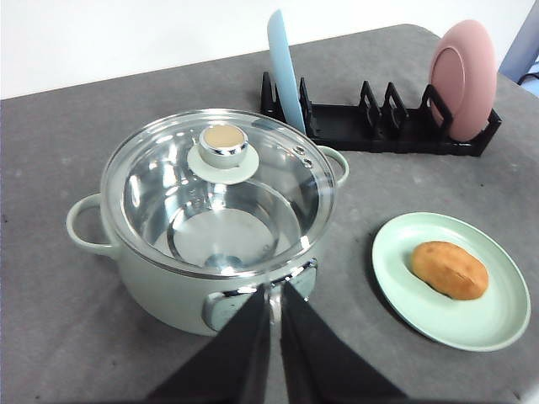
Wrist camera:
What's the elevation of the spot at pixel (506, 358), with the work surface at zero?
0.0 cm

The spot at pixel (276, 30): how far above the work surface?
19.2 cm

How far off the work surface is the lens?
42.9 cm

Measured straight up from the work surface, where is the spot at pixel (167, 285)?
11.6 cm

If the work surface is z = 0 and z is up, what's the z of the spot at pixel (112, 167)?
14.2 cm

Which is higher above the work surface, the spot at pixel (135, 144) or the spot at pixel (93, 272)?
the spot at pixel (135, 144)

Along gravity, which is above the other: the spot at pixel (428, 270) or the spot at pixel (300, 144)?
the spot at pixel (300, 144)

